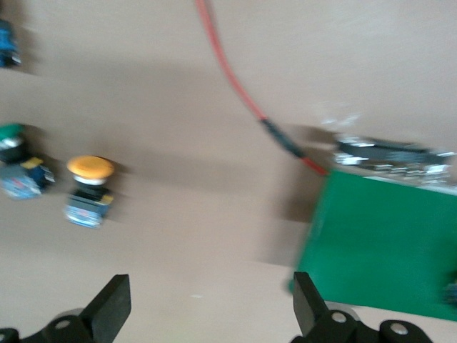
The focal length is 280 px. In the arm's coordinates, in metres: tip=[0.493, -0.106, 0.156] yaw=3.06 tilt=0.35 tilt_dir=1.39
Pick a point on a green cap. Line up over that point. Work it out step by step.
Green cap: pixel (10, 130)
Going straight down, the gripper lands at: (226, 167)
Error right in the image ~ -0.225 m
Error up in the image ~ 0.051 m
Image right, in the arm's axes = (cos(yaw), sin(yaw)) = (cos(3.06), sin(3.06)) = (-0.997, 0.082)
Image up, in the arm's axes = (-sin(yaw), cos(yaw)) = (-0.082, -0.997)
Move = error right * image right + error up * image up = -0.225 * (-0.997, 0.082) + 0.051 * (-0.082, -0.997) = (0.220, -0.069) m
New position = tip + move = (0.493, -0.106) + (0.220, -0.069) = (0.713, -0.175) m
Distance to move = sqrt(0.220**2 + (-0.069)**2) = 0.231 m
Lined up before moving (within 0.02 m)? 0.231 >= 0.02, so no
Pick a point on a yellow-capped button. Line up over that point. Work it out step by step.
Yellow-capped button: pixel (88, 167)
Going straight down, the gripper lands at: (226, 167)
Error right in the image ~ -0.147 m
Error up in the image ~ 0.011 m
Image right, in the arm's axes = (cos(yaw), sin(yaw)) = (cos(3.06), sin(3.06)) = (-0.997, 0.082)
Image up, in the arm's axes = (-sin(yaw), cos(yaw)) = (-0.082, -0.997)
Move = error right * image right + error up * image up = -0.147 * (-0.997, 0.082) + 0.011 * (-0.082, -0.997) = (0.146, -0.023) m
New position = tip + move = (0.493, -0.106) + (0.146, -0.023) = (0.639, -0.129) m
Distance to move = sqrt(0.146**2 + (-0.023)**2) = 0.148 m
Lined up before moving (within 0.02 m)? 0.148 >= 0.02, so no
